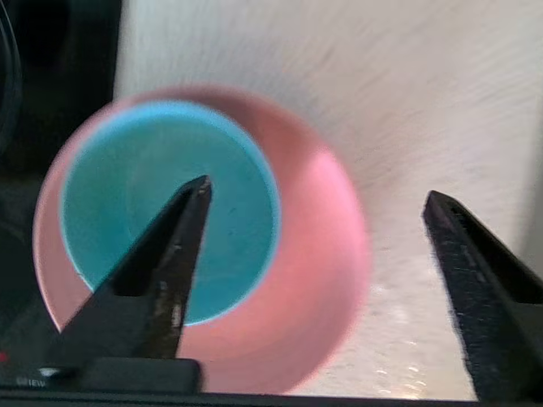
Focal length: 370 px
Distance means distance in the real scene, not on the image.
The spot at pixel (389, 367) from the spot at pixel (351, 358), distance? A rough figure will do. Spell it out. One inch
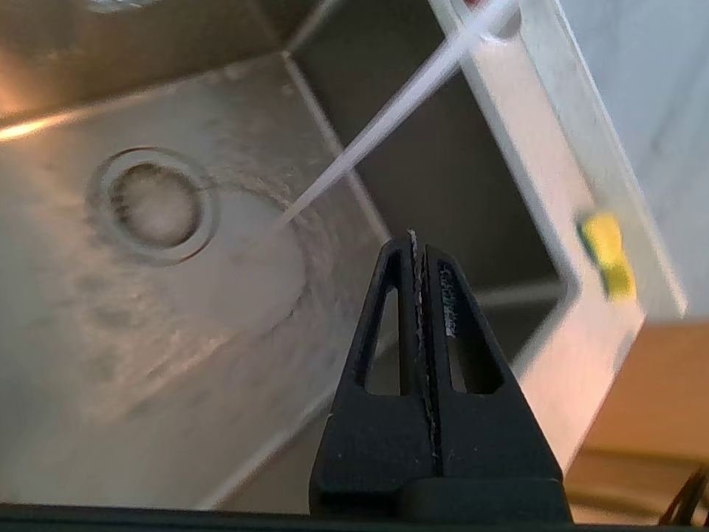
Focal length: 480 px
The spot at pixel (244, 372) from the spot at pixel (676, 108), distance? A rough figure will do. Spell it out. Twenty-one inches
